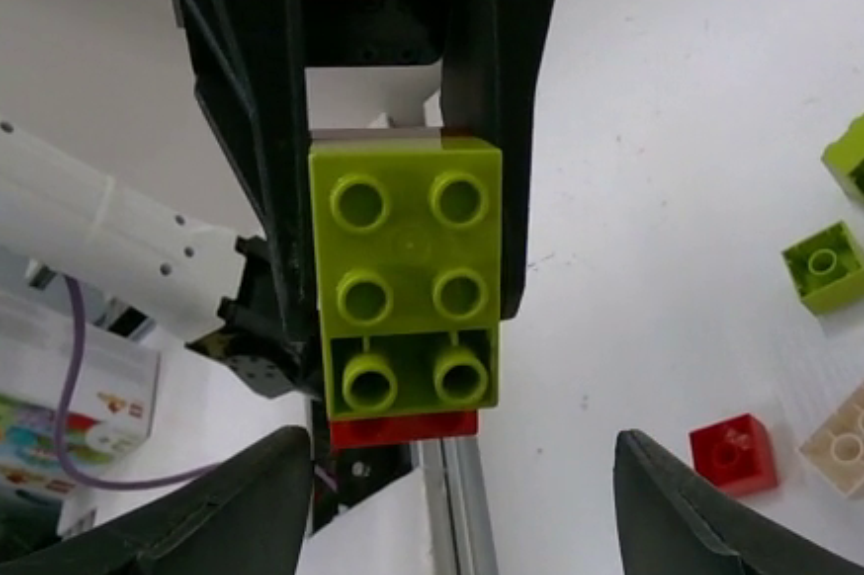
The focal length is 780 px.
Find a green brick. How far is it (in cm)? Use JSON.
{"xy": [831, 269], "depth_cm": 36.0}
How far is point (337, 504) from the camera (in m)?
0.57
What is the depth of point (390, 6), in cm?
18.0
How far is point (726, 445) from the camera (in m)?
0.36
